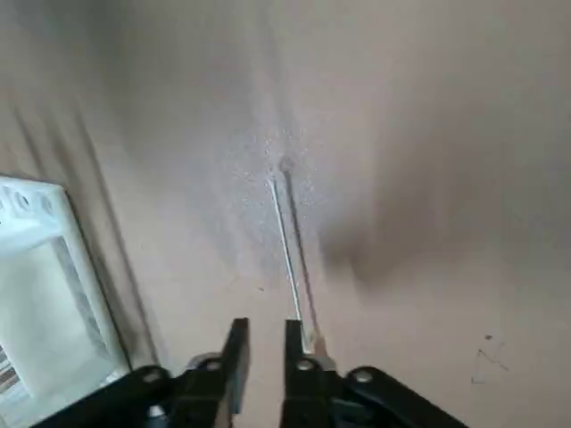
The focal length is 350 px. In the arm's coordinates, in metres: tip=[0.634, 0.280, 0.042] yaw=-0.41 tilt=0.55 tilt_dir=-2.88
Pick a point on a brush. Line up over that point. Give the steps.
Brush: pixel (288, 242)
Spot straight below the gripper: (301, 289)
Gap right in the picture ≈ -0.007 m
Gap up in the picture ≈ 0.027 m
Picture right, in the arm's axes = (cos(yaw), sin(yaw)) = (cos(-0.41), sin(-0.41)) = (0.917, -0.399)
Picture up, in the arm's axes = (-sin(yaw), cos(yaw)) = (0.399, 0.917)
Move = gap right × picture right + gap up × picture up = -0.007 × (0.917, -0.399) + 0.027 × (0.399, 0.917) = (0.004, 0.028) m
Target = tip + move = (0.634, 0.280) + (0.004, 0.028) = (0.638, 0.308) m
Distance to move = √(0.004² + 0.028²) = 0.028 m
Lined up before the move (within 0.02 m)? 0.028 ≥ 0.02, so no
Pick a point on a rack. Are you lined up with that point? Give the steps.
Rack: pixel (36, 286)
Spot straight below the gripper: (301, 289)
Gap right in the picture ≈ -0.223 m
Gap up in the picture ≈ -0.054 m
Picture right, in the arm's axes = (cos(yaw), sin(yaw)) = (cos(-0.41), sin(-0.41)) = (0.917, -0.399)
Picture up, in the arm's axes = (-sin(yaw), cos(yaw)) = (0.399, 0.917)
Move = gap right × picture right + gap up × picture up = -0.223 × (0.917, -0.399) + (-0.054) × (0.399, 0.917) = (-0.226, 0.039) m
Target = tip + move = (0.634, 0.280) + (-0.226, 0.039) = (0.408, 0.319) m
Distance to move = √((-0.226)² + 0.039²) = 0.229 m
Lined up (within 0.02 m)? 0.229 ≥ 0.02, so no
